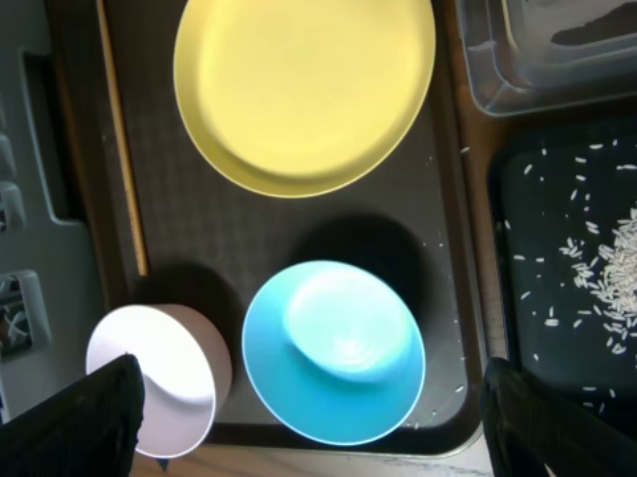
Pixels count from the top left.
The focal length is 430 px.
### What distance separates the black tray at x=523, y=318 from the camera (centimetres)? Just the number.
27.7

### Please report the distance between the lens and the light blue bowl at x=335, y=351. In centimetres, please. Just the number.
31.7

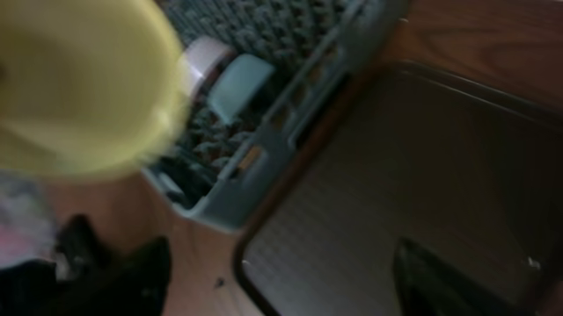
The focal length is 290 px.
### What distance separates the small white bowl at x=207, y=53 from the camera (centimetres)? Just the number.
45.2

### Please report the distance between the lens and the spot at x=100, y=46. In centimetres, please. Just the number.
27.5

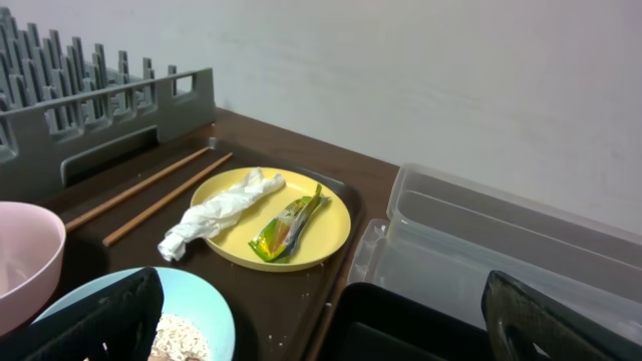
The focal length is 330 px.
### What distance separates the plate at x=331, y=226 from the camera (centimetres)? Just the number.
39.0

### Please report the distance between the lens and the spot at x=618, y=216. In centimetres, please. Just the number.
52.7

